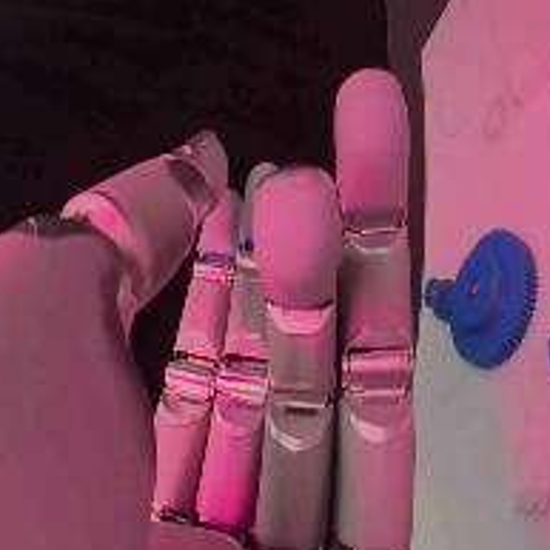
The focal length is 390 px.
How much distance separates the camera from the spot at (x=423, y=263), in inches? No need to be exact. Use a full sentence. From where the picture was taken, the spot at (x=423, y=263) is about 13 inches away.
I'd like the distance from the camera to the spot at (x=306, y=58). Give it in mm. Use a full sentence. The camera sees the spot at (x=306, y=58) at a depth of 677 millimetres.
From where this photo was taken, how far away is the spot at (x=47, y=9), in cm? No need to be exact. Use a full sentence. Seen from the camera, the spot at (x=47, y=9) lies at a depth of 59 centimetres.
